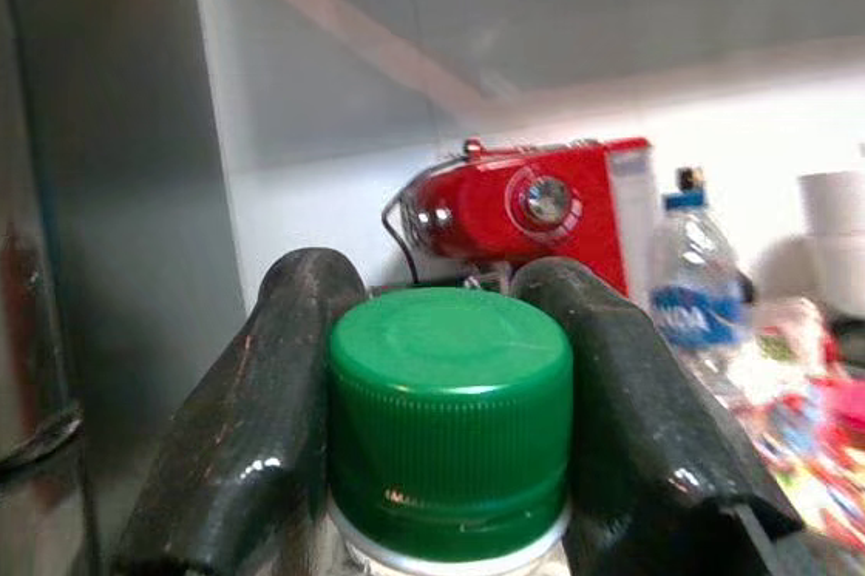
To fit around the small round lock @ <547, 196>, the fingers should spread 4.7 cm.
The vector from the green cap @ <451, 380> to the small round lock @ <547, 196> has a length of 58.9 cm.
When the green cap @ <451, 380> and the small round lock @ <547, 196> are compared by camera distance, the farther is the small round lock.
